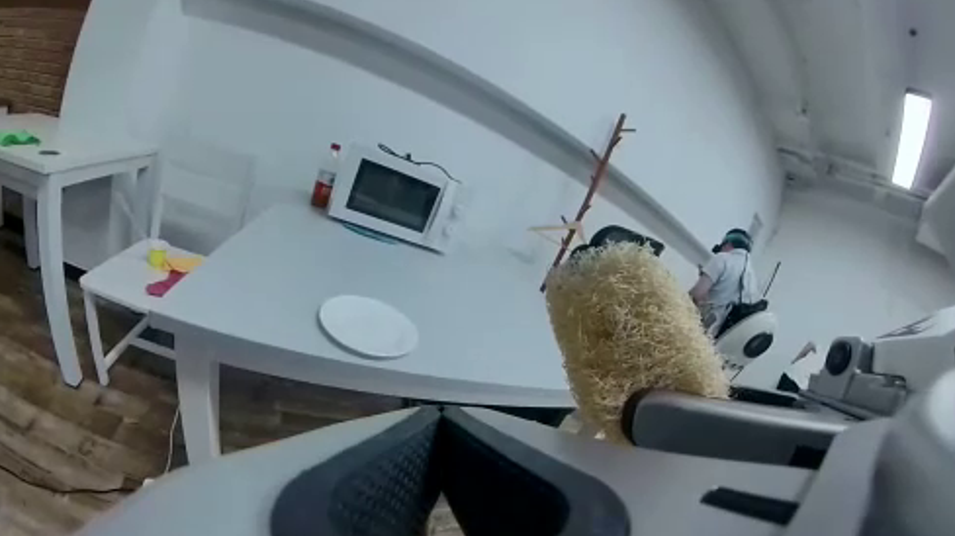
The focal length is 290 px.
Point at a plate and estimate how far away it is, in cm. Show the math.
Position in the image: (366, 329)
Endpoints: (319, 308), (415, 346)
Size in pixels = sqrt((415 - 319)^2 + (346 - 308)^2) = 103 px
Real size: about 15.5 cm
Depth = focal length * real size / size in pixels = 290 * 15.5 / 103 = 43.6 cm
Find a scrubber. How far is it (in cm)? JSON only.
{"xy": [633, 333], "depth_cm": 10.2}
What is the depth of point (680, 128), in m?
1.532
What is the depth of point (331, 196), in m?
0.890
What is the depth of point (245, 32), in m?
0.937
